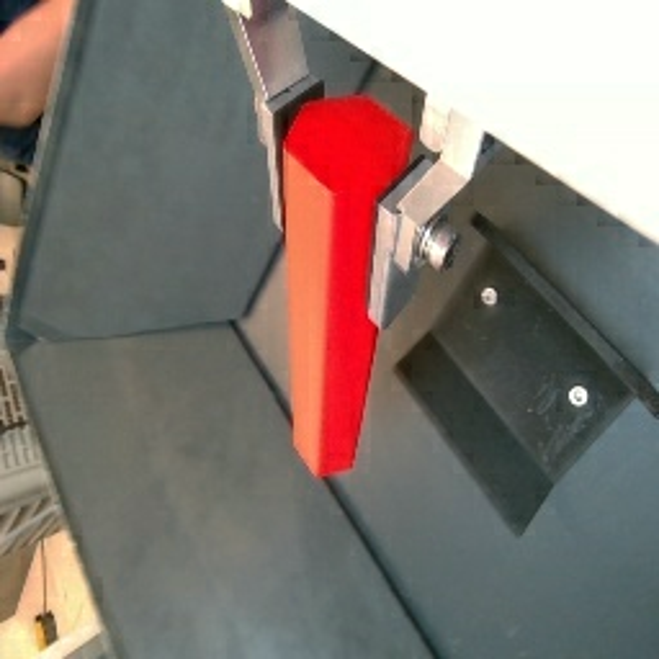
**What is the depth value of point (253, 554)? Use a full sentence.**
In camera coordinates, point (253, 554) has a depth of 0.356 metres.

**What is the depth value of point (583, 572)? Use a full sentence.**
In camera coordinates, point (583, 572) has a depth of 0.276 metres.

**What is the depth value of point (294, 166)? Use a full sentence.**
In camera coordinates, point (294, 166) has a depth of 0.116 metres.

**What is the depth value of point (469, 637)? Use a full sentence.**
In camera coordinates, point (469, 637) has a depth of 0.320 metres.

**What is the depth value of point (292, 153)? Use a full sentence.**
In camera coordinates, point (292, 153) has a depth of 0.116 metres.

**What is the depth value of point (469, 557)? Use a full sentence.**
In camera coordinates, point (469, 557) has a depth of 0.318 metres.

